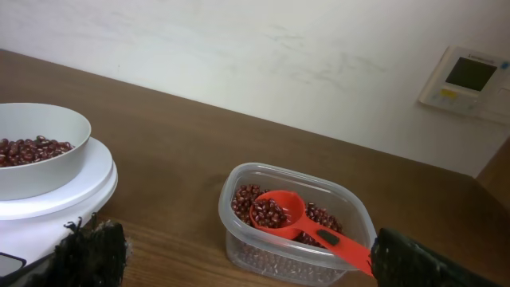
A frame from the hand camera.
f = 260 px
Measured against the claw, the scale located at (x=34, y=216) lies left.
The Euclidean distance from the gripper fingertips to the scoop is 15.9 centimeters.
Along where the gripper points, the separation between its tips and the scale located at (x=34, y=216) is 11.1 centimeters.
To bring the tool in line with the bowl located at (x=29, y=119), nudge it left.
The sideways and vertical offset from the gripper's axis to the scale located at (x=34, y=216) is 20.0 centimeters left and 8.7 centimeters down.
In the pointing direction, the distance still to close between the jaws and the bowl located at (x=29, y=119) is 20.1 centimeters.
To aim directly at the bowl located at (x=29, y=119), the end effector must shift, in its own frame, down.
